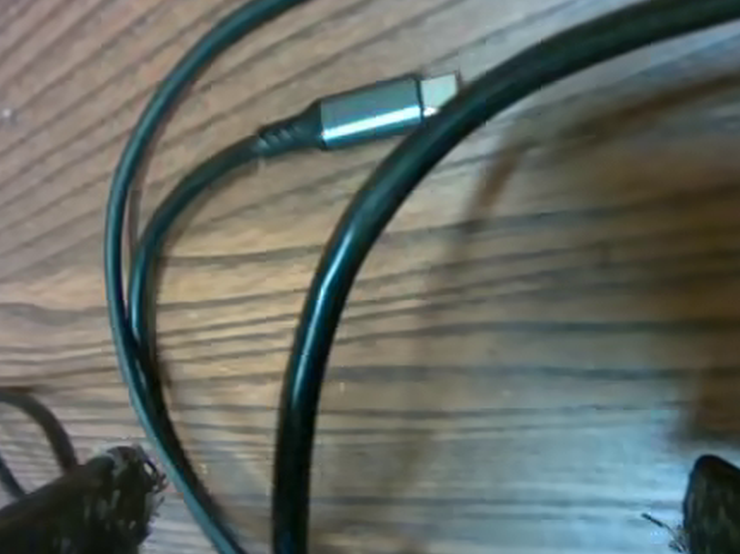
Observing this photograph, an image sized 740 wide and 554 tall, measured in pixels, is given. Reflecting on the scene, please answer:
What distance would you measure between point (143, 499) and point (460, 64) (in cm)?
9.6

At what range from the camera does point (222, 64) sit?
5.26 inches

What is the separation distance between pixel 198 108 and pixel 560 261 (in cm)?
9.3

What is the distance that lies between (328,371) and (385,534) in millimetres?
45

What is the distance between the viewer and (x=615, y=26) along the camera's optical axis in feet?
0.28

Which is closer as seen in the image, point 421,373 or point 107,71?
point 421,373

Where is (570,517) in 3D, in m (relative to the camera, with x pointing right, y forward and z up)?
(0.044, 0.118, -0.053)

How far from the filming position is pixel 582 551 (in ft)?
0.39

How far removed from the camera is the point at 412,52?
112mm

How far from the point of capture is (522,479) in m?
0.12

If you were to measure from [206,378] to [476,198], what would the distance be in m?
0.09

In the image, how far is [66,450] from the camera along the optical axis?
0.20 metres

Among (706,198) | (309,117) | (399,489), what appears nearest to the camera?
(706,198)

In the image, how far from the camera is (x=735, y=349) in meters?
0.10

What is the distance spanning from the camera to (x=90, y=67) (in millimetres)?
153

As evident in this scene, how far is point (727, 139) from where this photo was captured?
0.09m

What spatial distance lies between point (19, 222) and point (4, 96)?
0.120 ft

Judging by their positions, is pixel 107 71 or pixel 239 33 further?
pixel 107 71

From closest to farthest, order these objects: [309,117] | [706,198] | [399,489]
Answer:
1. [706,198]
2. [309,117]
3. [399,489]

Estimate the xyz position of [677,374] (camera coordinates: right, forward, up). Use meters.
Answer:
(0.059, 0.101, -0.019)

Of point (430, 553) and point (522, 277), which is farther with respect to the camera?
point (430, 553)

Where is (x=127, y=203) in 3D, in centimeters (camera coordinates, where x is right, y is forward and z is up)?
(-6.5, 15.8, 2.0)

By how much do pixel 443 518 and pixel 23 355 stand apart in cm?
15.0
